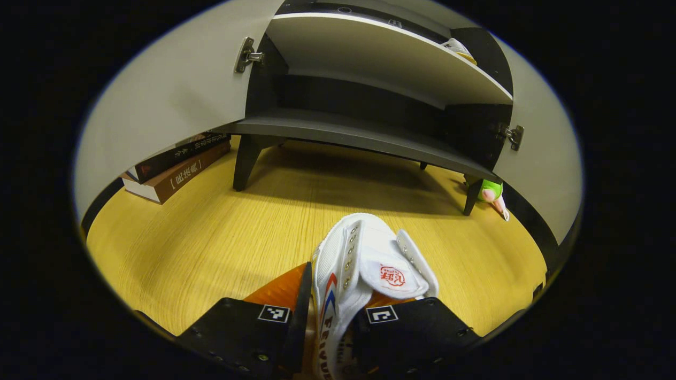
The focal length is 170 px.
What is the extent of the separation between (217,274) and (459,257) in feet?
1.015

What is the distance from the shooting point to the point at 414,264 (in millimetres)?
115

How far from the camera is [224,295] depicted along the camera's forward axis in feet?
0.319

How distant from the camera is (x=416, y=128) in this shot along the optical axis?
42.8cm

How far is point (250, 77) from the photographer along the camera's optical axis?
149mm

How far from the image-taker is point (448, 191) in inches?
15.64

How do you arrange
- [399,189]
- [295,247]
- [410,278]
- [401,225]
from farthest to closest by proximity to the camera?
[399,189] > [401,225] > [295,247] > [410,278]

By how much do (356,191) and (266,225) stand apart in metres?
0.170

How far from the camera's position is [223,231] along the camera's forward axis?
6.49 inches

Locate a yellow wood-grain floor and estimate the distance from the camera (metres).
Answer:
(208, 243), 0.142 metres

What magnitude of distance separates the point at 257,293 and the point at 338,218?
0.159 m

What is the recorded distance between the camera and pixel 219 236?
0.157m

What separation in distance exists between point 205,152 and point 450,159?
1.392 ft

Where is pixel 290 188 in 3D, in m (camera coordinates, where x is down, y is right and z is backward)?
(-0.002, -0.077, -0.271)

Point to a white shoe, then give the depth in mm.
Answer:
(362,276), 100 mm

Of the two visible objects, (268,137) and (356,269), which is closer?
(356,269)

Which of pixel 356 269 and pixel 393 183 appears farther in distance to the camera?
pixel 393 183

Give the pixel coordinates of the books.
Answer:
[176, 168]

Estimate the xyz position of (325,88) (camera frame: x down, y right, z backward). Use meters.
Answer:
(-0.288, -0.029, -0.358)

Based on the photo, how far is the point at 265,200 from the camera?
0.235m
